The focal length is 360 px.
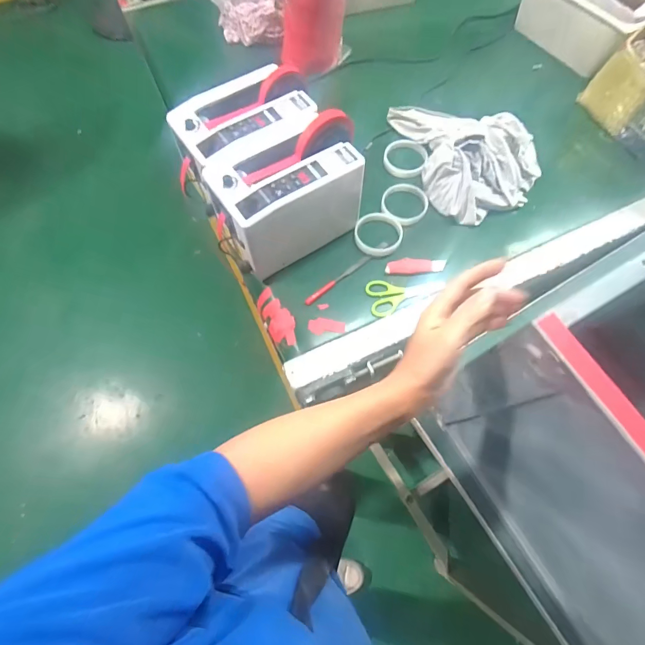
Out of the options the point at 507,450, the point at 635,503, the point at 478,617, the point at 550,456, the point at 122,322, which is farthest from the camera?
the point at 122,322

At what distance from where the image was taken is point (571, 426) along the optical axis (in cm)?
28.0

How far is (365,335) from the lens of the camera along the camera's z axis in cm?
56.6

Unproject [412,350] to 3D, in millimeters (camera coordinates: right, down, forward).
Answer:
(75, 23, 301)

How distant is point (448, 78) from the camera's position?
0.856 m

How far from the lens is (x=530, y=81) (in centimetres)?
80.0

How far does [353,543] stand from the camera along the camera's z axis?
1147mm

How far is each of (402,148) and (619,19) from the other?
0.493 metres

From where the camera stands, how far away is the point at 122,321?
1.281 metres

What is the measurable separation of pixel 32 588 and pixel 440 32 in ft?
3.768

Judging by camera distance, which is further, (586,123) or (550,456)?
(586,123)

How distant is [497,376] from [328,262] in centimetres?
39.3

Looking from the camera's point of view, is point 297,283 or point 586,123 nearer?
point 297,283

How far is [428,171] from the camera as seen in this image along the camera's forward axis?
662 millimetres

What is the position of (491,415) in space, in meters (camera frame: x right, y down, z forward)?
(0.179, 0.099, 0.385)

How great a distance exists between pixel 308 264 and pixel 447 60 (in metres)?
0.645

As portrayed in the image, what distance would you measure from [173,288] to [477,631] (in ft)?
4.859

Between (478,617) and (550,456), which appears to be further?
(478,617)

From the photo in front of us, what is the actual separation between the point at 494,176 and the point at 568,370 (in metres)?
0.511

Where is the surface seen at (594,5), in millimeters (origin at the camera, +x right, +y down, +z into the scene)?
(555, -645, 742)

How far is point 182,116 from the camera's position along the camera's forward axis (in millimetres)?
563

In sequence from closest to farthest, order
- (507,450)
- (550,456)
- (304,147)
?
(550,456) → (507,450) → (304,147)

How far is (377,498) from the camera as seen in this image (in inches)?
46.90
